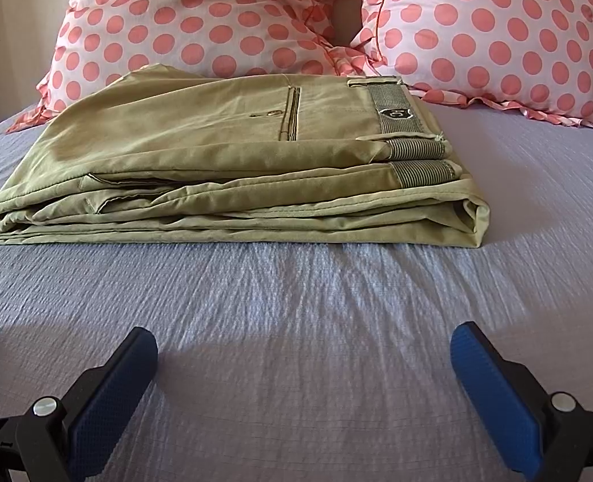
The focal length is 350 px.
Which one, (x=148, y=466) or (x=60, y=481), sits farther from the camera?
(x=148, y=466)

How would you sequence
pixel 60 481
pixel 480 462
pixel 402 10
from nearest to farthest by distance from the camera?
1. pixel 60 481
2. pixel 480 462
3. pixel 402 10

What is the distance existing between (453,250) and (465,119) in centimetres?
22.7

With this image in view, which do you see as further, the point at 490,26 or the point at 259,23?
the point at 259,23

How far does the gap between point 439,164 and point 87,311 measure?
18.3 centimetres

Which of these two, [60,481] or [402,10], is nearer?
[60,481]

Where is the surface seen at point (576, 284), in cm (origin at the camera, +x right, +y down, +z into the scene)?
(13.3, 2.2, 12.8)

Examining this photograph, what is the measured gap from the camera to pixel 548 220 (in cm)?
16.9

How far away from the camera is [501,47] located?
1.001ft

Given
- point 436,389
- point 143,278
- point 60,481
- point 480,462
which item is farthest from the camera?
point 143,278

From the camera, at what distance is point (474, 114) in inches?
12.95

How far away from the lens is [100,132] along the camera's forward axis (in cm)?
23.4

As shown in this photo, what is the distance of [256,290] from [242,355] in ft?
0.103

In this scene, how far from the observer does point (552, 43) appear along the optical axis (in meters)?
0.286

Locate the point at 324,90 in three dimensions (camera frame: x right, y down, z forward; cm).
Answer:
(2.5, -13.4, 29.4)

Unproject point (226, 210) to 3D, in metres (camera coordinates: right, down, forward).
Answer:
(-0.033, -0.014, 0.165)

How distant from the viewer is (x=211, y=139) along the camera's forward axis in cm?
20.9

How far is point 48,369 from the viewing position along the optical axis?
103 millimetres

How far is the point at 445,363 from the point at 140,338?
10.0 cm

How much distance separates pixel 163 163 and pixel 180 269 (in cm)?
5.4

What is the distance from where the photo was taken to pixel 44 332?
11.7 cm

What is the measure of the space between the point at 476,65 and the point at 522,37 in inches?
2.88

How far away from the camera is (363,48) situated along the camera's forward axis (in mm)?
430
